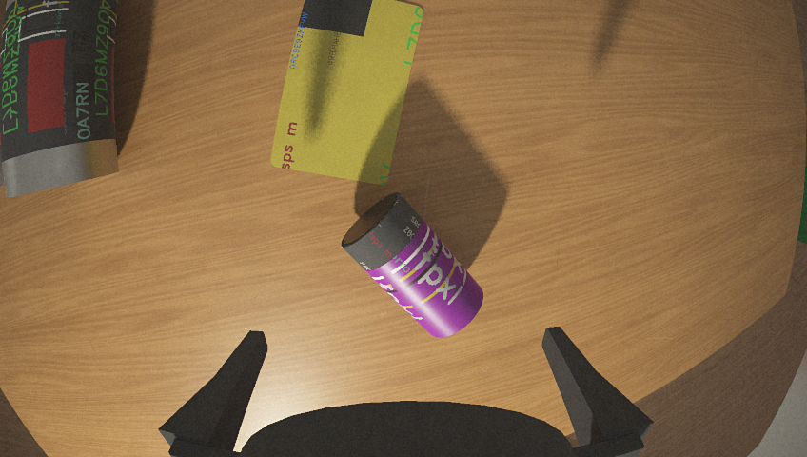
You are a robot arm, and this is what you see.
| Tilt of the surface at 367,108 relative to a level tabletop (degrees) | 0 degrees |
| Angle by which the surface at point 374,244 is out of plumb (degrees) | 78 degrees |
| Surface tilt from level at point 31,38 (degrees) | 21 degrees |
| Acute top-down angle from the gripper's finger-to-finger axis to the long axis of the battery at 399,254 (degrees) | 51 degrees |
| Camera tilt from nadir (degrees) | 18 degrees |
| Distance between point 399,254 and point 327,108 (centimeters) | 7 centimeters |
